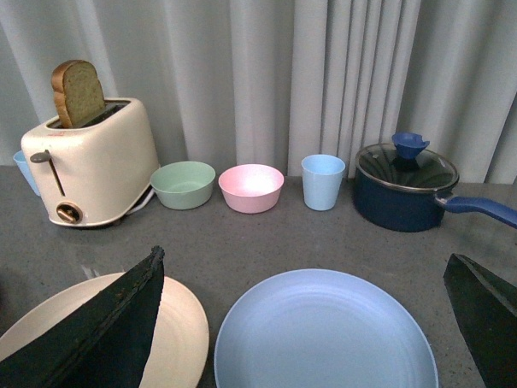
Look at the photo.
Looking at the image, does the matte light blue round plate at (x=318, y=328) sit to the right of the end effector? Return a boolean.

True

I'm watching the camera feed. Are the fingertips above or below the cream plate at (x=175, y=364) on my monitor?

In the 2D image, the fingertips are above the cream plate at (x=175, y=364).

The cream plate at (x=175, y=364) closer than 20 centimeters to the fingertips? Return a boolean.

False

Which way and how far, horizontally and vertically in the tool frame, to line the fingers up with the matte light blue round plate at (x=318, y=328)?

Move 4.2 centimeters right and 26.4 centimeters down.

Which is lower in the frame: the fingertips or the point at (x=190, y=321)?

In the frame, the point at (x=190, y=321) appears lower than the fingertips.

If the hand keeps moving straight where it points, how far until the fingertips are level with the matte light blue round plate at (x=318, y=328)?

17.9 centimeters or so.

